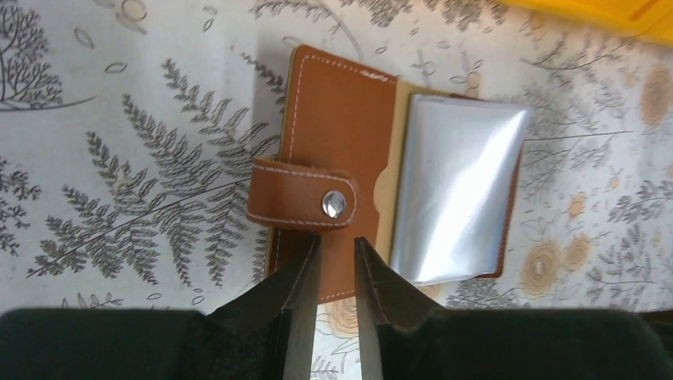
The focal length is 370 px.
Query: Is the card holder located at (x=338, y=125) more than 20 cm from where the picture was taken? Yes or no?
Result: no
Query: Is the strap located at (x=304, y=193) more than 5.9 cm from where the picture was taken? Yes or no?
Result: yes
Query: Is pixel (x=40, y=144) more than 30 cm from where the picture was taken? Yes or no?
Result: no
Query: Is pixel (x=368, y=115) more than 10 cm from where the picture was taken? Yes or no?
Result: yes
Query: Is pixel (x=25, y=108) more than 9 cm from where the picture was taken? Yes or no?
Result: yes
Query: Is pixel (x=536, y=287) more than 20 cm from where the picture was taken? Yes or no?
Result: yes
